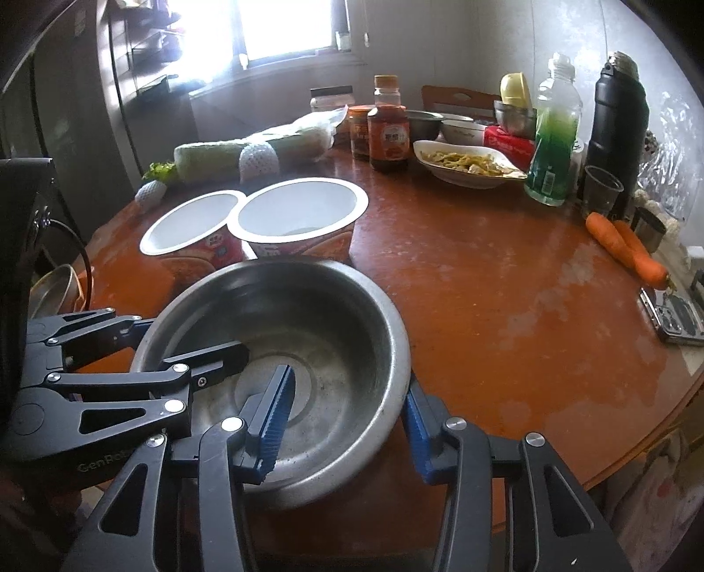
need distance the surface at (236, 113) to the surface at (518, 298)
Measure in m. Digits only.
1.482
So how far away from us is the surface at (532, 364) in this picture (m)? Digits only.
0.145
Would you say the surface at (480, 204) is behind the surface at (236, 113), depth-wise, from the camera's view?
No.
